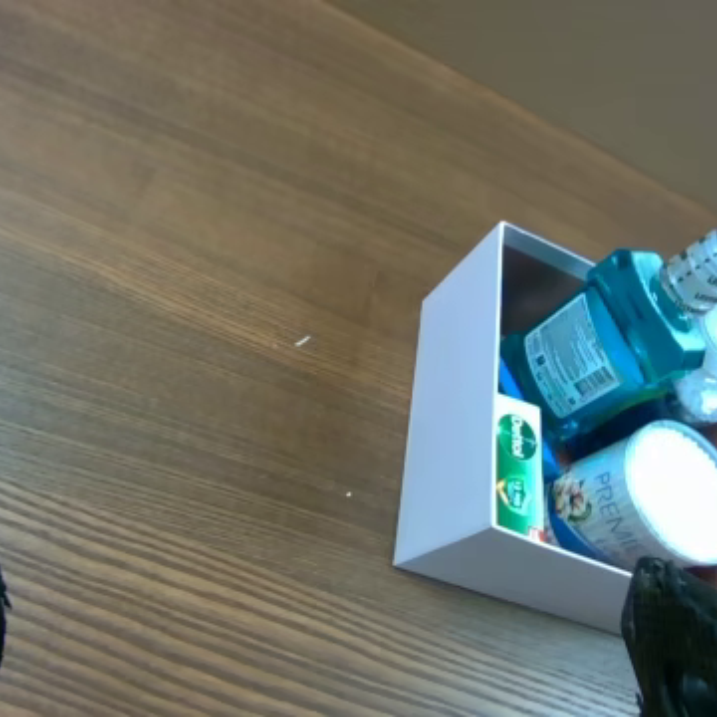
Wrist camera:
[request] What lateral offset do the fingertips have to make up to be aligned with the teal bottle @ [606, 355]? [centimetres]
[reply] From here, 16.0 centimetres right.
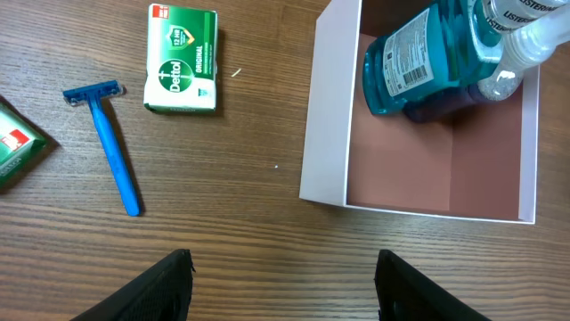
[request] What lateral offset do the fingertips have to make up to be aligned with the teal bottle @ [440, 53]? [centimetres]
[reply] From here, 11.8 centimetres right.
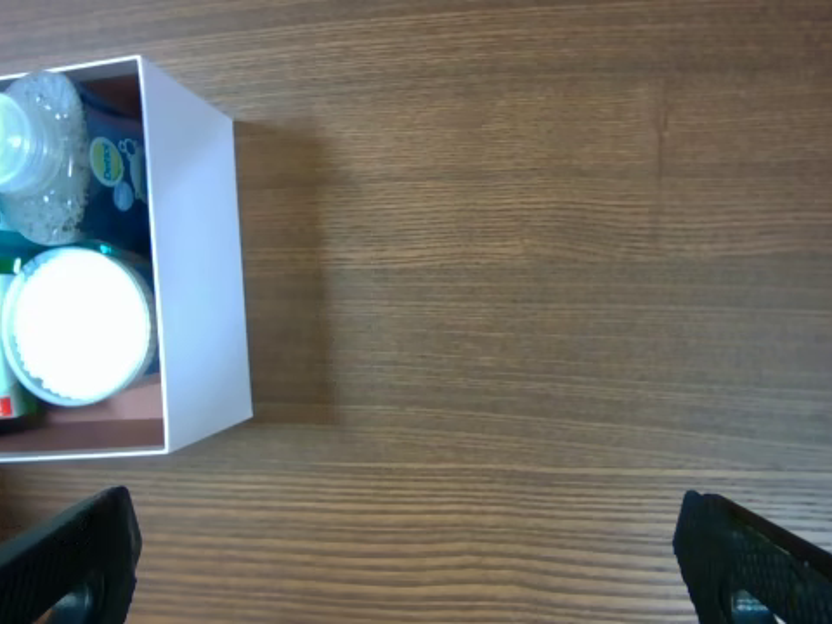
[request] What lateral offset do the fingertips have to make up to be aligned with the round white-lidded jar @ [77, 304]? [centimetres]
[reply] From here, 17.5 centimetres left.
